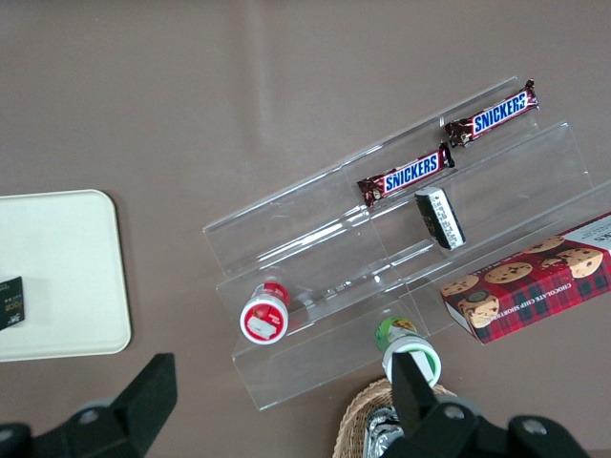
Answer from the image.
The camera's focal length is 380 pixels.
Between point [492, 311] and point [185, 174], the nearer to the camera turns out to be point [492, 311].
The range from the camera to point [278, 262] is 22.4 inches.
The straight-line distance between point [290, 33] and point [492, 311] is 17.8 inches.
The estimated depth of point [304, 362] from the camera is 19.7 inches.
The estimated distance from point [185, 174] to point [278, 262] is 7.6 inches.
